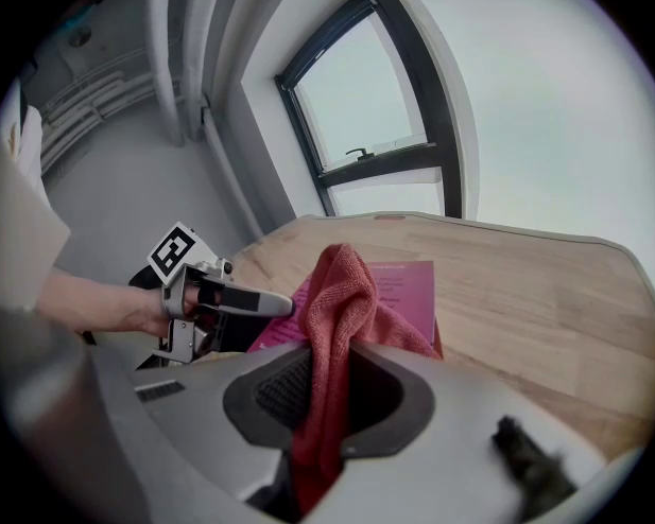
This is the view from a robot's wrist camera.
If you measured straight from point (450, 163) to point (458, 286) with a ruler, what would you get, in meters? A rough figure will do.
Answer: About 0.58 m.
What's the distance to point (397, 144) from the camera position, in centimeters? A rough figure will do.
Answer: About 66 cm.
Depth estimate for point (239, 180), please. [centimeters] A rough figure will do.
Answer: About 136 cm.
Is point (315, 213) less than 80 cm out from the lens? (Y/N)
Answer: N.
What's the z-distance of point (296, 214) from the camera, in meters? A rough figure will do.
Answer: About 1.13 m.
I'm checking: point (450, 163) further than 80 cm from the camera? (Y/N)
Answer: N.
